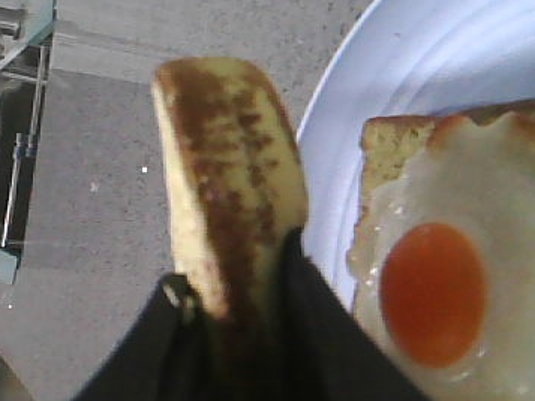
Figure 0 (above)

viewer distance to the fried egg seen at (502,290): 0.178 meters
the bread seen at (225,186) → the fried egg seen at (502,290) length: 0.102 meters
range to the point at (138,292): 0.480 meters
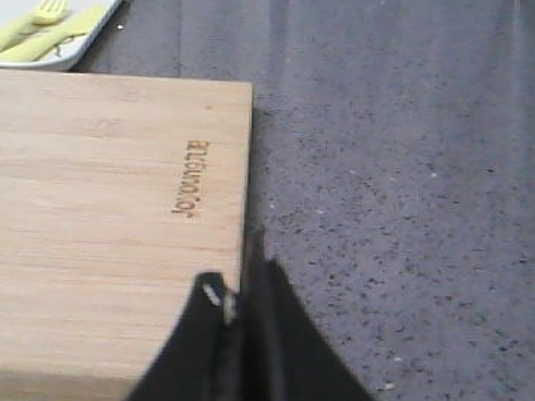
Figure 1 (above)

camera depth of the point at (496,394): 0.239 meters
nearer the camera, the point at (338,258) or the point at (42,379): The point at (42,379)
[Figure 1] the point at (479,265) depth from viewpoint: 0.302 meters
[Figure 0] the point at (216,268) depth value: 0.096 meters
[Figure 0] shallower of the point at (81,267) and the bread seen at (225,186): The bread seen at (225,186)
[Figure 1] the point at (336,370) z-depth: 0.086 meters
